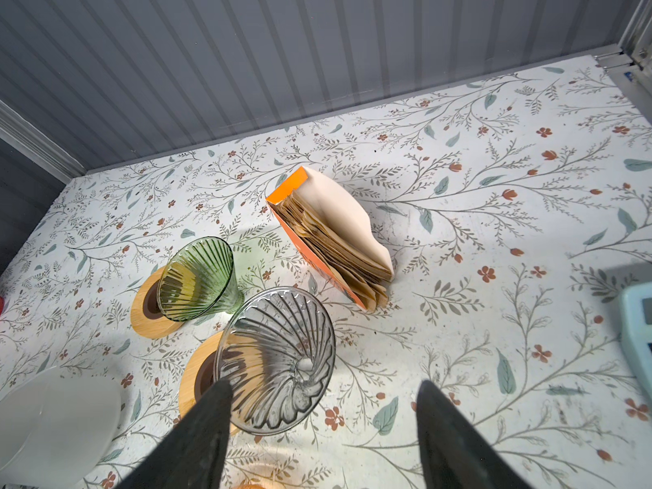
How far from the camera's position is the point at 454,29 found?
0.42 metres

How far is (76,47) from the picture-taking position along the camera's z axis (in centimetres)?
49.1

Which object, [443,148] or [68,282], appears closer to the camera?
[443,148]

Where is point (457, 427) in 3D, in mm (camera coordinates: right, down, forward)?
(34, 44, 73)

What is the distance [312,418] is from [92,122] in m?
0.76

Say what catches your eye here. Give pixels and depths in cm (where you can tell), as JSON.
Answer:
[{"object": "coffee filters", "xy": [340, 236]}, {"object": "grey dripper", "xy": [281, 360], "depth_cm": 28.8}]

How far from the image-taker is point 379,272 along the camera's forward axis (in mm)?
297

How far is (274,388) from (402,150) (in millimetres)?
347

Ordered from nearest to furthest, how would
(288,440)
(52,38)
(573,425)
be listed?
1. (573,425)
2. (288,440)
3. (52,38)

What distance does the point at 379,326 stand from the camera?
29.8 cm

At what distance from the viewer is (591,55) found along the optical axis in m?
0.40

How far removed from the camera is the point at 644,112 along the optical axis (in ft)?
1.12

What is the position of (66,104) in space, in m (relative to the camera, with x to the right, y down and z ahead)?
(-0.568, -0.287, 0.590)

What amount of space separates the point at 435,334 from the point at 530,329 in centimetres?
8.4

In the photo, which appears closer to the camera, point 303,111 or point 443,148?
point 443,148

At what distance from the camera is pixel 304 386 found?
26.7 cm

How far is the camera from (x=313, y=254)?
10.84 inches

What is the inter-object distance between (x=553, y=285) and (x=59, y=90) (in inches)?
35.45
